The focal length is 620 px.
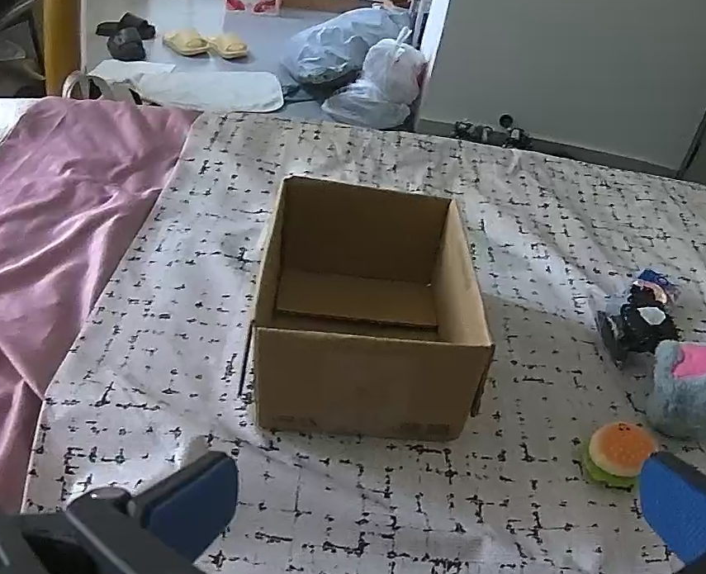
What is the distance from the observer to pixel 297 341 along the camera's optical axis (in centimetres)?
37.8

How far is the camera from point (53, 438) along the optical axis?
1.310ft

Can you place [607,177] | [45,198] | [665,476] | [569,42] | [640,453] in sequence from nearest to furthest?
[665,476] < [640,453] < [45,198] < [607,177] < [569,42]

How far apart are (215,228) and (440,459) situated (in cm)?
34.6

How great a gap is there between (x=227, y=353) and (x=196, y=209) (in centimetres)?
23.0

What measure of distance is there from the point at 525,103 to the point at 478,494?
1.57 meters

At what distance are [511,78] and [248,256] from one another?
1366mm

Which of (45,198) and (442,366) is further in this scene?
(45,198)

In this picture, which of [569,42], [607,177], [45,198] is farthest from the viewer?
[569,42]

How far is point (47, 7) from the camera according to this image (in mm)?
944

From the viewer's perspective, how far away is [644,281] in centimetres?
62.7

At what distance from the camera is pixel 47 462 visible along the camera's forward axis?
0.39 metres

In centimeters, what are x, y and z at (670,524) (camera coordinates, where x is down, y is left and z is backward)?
(4.9, -6.4, -10.8)

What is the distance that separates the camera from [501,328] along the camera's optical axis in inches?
22.07

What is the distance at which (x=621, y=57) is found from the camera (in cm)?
162.9

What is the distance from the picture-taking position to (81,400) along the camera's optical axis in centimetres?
41.9

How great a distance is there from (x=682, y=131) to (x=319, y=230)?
66.67 inches

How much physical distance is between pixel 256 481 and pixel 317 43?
67.32 inches

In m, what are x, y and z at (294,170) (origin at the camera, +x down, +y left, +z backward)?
(-0.141, 0.073, -0.740)

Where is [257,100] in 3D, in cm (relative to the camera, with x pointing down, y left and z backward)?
(-57.3, 30.6, -183.6)

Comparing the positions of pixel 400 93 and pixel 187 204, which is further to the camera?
pixel 400 93

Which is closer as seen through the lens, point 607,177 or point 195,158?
point 195,158

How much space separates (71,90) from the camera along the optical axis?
1.03 metres
